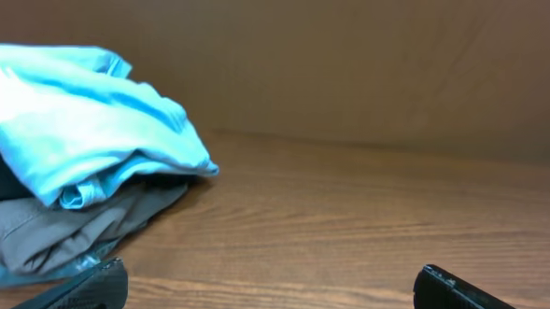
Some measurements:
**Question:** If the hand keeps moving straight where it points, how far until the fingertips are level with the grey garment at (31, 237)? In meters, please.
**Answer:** 0.112

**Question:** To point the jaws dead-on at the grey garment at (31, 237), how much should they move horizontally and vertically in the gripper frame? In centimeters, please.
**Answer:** left by 18.6, then down by 7.7

